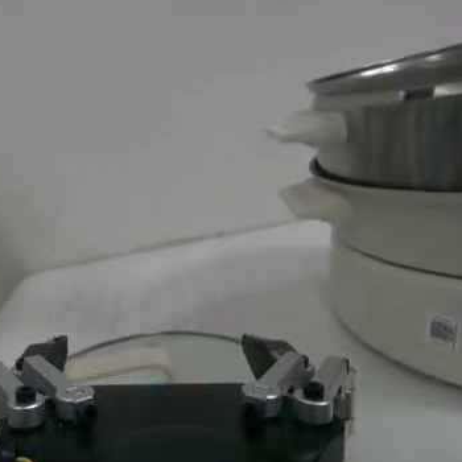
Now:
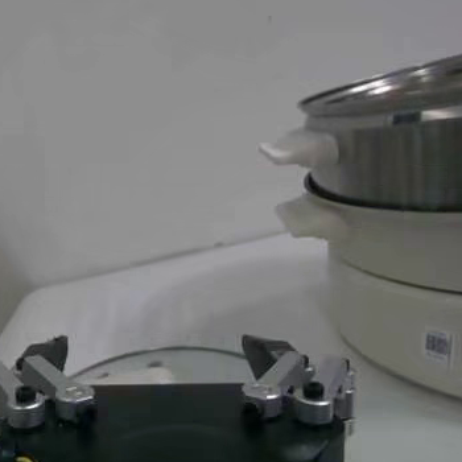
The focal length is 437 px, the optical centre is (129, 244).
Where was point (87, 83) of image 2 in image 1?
[91, 65]
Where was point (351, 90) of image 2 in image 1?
[363, 74]
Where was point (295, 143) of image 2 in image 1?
[301, 122]
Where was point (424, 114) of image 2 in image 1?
[437, 89]
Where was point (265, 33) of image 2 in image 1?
[274, 18]
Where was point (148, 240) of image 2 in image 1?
[148, 227]
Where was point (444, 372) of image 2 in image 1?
[447, 360]
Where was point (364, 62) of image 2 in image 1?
[374, 51]
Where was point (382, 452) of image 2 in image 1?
[380, 439]
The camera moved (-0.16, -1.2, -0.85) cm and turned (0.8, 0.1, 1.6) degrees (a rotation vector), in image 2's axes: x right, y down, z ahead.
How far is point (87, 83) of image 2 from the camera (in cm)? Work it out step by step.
Match in image 1: (91, 65)
Lens distortion: small
Corrected for the turn = (91, 65) rotated by (-0.8, -0.1, -1.6) degrees = (86, 73)
Parallax in y = 73 − 83 = -10 px
Pixels from centre = 73 − 244 = -171 px
Depth = (focal length × move down − pixels from centre × move ahead) ÷ parallax = (437 × (-1.2) − (-171) × (-0.85)) ÷ (-10) = (-524.4 − 145.35) ÷ (-10) = -669.75 ÷ (-10) = 67.0 cm
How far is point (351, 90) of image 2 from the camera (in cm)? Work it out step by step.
Match in image 1: (363, 74)
Lens distortion: small
Corrected for the turn = (363, 74) rotated by (-0.8, -0.1, -1.6) degrees = (356, 75)
Parallax in y = 75 − 90 = -15 px
Pixels from centre = 75 − 244 = -169 px
Depth = (focal length × move down − pixels from centre × move ahead) ÷ parallax = (437 × (-1.2) − (-169) × (-0.85)) ÷ (-15) = (-524.4 − 143.65) ÷ (-15) = -668.05 ÷ (-15) = 44.5 cm
